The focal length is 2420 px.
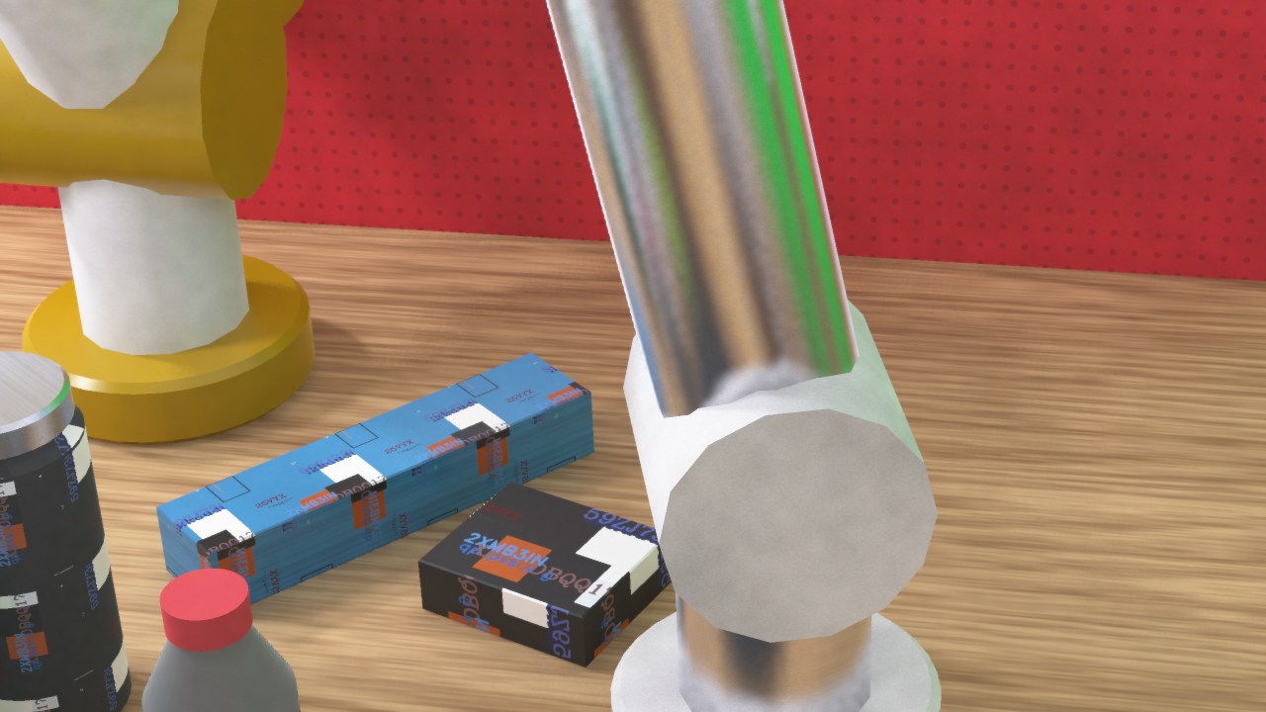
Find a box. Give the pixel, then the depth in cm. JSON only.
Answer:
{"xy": [545, 573], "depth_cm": 101.5}

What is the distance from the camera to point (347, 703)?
0.99m

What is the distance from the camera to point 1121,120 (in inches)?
48.52

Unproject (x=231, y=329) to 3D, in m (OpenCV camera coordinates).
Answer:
(-0.197, -0.013, 1.186)

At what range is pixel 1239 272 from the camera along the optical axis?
126.3cm

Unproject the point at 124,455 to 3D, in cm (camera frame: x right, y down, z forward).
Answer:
(-24.4, 4.8, 115.7)

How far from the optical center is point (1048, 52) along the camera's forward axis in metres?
1.22

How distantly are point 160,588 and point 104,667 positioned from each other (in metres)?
0.10

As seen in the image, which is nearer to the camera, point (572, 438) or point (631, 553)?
point (631, 553)

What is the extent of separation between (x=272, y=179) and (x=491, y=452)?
0.32 meters

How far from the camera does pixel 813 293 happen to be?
0.82 m

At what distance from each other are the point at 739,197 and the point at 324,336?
0.50 m

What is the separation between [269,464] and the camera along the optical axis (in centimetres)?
108.1

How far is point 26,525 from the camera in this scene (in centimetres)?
91.0

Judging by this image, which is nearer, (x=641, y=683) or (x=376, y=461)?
(x=641, y=683)

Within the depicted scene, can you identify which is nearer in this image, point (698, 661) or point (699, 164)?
point (699, 164)

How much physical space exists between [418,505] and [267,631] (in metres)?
0.10

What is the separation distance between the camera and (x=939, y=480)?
43.81 inches
